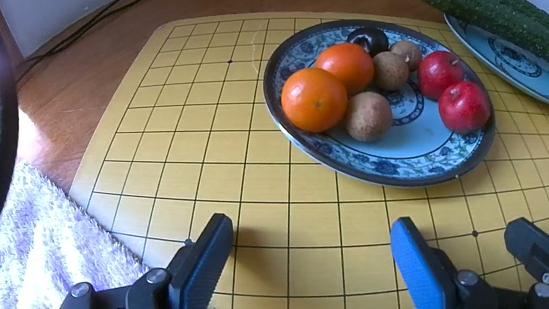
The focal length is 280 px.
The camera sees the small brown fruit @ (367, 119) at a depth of 13.5 cm.
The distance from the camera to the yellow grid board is 15.3 cm.
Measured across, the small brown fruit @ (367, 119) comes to 2.5 cm.
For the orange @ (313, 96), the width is 3.3 cm.
